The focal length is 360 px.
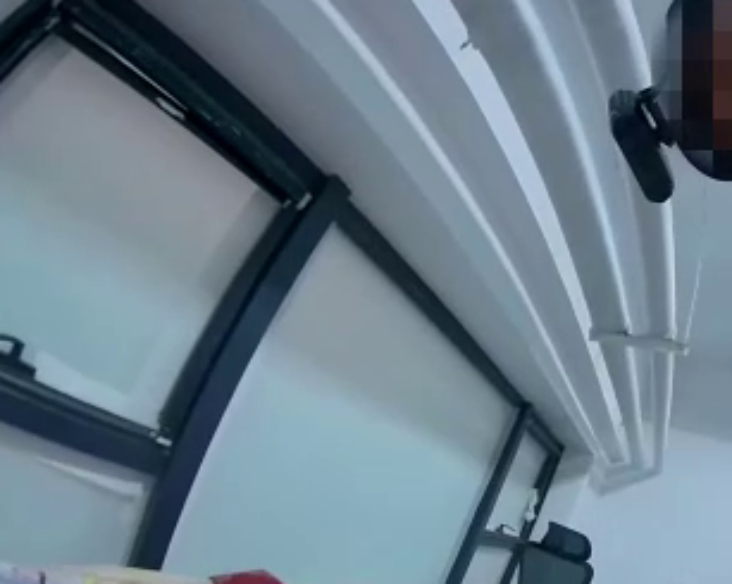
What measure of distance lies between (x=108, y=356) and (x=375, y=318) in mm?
868

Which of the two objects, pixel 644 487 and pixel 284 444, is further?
pixel 644 487

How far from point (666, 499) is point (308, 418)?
2.985 metres

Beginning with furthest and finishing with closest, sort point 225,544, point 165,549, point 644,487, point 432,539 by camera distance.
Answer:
point 644,487
point 432,539
point 225,544
point 165,549

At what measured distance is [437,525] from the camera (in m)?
1.586

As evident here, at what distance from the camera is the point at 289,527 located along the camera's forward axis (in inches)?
43.16

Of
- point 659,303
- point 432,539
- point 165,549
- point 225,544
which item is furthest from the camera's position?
point 432,539

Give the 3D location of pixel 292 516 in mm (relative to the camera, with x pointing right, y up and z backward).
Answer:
(-291, -765, -1107)

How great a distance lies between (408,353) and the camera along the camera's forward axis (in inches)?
57.99

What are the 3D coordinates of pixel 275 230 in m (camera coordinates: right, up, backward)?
(-0.259, 0.182, -1.089)

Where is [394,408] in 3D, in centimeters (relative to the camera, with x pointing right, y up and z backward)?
(11.0, -47.2, -141.8)

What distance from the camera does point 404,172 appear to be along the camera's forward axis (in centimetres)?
102.0

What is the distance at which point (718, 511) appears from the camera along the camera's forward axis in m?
1.618

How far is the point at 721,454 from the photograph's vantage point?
188.2 cm

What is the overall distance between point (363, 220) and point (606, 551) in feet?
10.062

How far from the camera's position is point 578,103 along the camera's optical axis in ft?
2.804

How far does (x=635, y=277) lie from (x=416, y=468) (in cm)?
122.8

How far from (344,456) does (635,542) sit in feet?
8.753

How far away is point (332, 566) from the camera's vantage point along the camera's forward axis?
1186 millimetres

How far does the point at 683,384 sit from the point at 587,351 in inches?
81.12

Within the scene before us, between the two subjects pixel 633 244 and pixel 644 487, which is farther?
pixel 644 487

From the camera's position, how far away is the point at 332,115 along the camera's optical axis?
0.959 meters

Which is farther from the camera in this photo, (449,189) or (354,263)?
(354,263)
